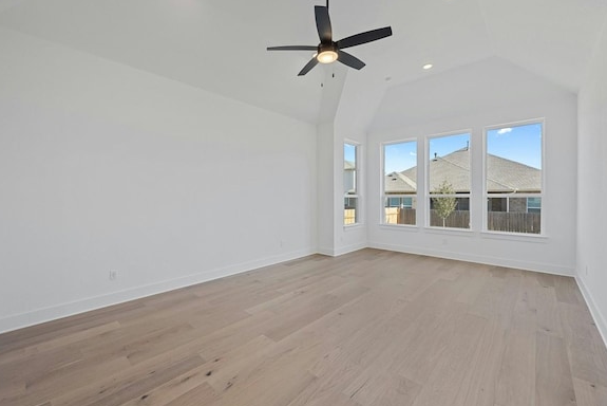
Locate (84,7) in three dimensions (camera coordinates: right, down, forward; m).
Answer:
(-2.09, -1.86, 2.42)

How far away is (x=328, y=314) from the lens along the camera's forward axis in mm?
2876

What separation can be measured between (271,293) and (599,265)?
135 inches

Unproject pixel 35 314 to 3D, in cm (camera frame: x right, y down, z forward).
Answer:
(-261, 108, 249)

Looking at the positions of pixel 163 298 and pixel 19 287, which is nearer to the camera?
pixel 19 287

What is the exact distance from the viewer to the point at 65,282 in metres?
2.67

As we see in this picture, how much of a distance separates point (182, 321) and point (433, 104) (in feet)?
17.8

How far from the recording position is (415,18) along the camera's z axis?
313 cm

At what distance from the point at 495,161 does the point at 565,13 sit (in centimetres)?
294

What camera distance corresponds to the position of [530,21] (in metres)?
2.86

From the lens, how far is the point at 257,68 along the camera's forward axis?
3758 mm

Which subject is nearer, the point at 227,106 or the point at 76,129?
the point at 76,129

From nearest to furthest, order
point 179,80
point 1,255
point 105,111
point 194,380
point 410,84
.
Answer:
point 194,380 → point 1,255 → point 105,111 → point 179,80 → point 410,84

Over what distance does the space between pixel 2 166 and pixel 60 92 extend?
898mm

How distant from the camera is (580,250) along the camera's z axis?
3.97m

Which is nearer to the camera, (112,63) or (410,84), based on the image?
(112,63)

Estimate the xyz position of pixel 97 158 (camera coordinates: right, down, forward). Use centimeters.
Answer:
(-231, -50, 287)

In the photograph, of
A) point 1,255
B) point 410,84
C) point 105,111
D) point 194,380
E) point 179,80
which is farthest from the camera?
point 410,84

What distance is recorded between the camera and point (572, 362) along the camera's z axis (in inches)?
83.6

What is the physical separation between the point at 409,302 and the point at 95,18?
4.49 m

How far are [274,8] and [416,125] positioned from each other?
4.08m

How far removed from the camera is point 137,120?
3.18m

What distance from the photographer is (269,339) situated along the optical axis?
235 centimetres
